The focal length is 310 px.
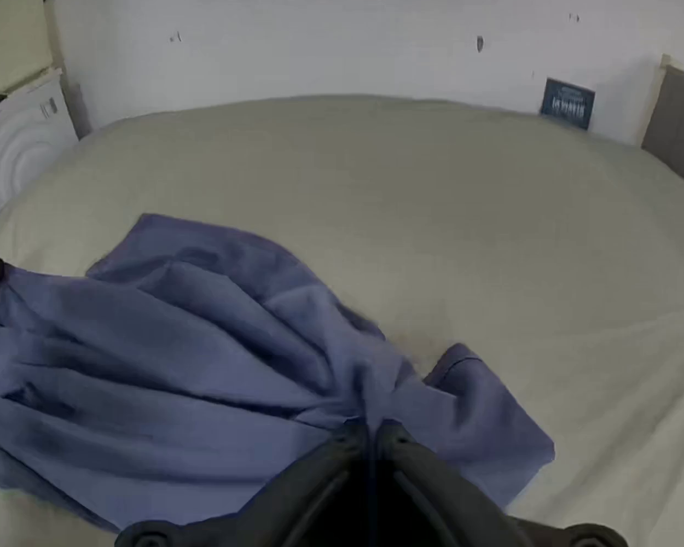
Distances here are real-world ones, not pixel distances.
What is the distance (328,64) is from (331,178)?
0.629 metres

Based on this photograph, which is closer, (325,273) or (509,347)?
(509,347)

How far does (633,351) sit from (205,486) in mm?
360

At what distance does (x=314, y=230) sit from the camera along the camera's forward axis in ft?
1.110

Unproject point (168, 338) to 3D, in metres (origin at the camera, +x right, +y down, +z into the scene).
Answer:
(-0.127, 0.046, 0.202)

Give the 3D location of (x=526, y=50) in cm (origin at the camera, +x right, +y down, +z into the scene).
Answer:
(50.2, -65.1, 63.2)

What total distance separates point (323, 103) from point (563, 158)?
1.946ft

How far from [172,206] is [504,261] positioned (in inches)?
17.07

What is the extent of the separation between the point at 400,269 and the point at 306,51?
33.28 inches

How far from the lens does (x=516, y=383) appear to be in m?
0.199

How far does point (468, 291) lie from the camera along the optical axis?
0.263m

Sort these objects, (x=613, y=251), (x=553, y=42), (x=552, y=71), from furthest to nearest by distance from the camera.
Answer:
(x=552, y=71)
(x=553, y=42)
(x=613, y=251)

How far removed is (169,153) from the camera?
572 mm

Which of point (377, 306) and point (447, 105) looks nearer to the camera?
point (377, 306)

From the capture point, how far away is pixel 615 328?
0.214 m

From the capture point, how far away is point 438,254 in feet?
0.982

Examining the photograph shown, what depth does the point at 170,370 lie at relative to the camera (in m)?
0.190

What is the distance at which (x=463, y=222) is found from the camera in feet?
1.091

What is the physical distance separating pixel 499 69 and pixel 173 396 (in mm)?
1018

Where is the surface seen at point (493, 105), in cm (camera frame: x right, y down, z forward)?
(44.2, -51.6, 77.5)

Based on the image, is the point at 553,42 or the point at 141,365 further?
the point at 553,42

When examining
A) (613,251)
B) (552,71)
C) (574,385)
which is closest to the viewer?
(574,385)

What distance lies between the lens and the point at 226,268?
0.912 feet
